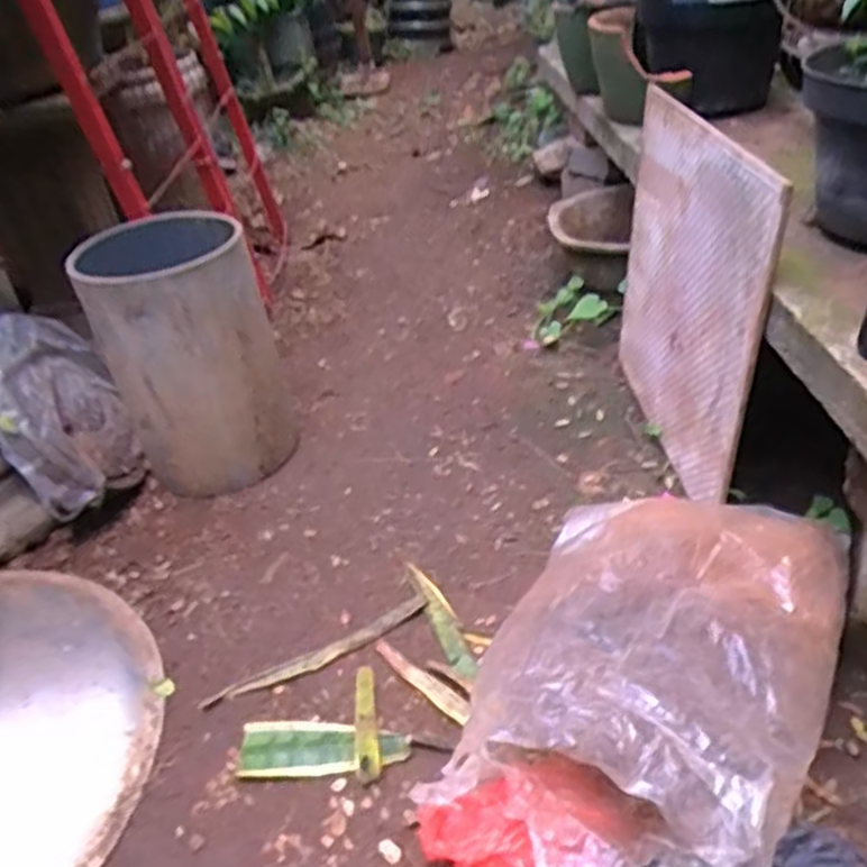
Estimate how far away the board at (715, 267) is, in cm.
93.4
